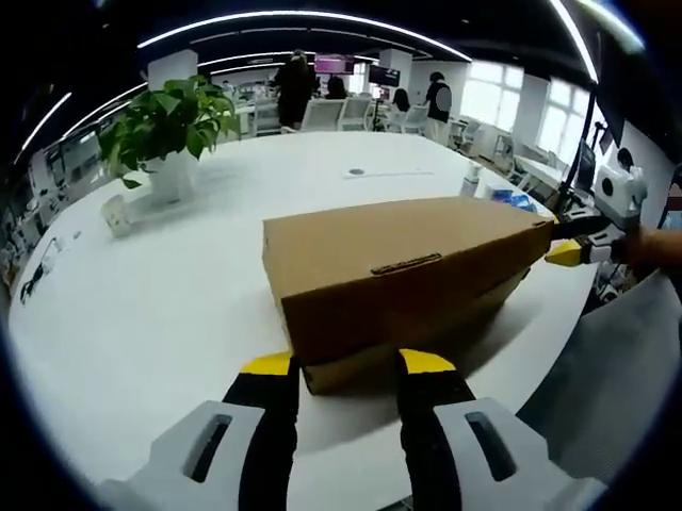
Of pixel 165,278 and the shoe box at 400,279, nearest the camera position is the shoe box at 400,279.
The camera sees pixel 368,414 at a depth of 7 inches.
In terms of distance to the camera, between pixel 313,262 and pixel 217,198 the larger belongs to pixel 217,198.
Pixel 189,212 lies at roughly 15 inches from the camera.
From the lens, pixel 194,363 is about 7 inches away.
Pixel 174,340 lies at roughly 7 inches from the camera.
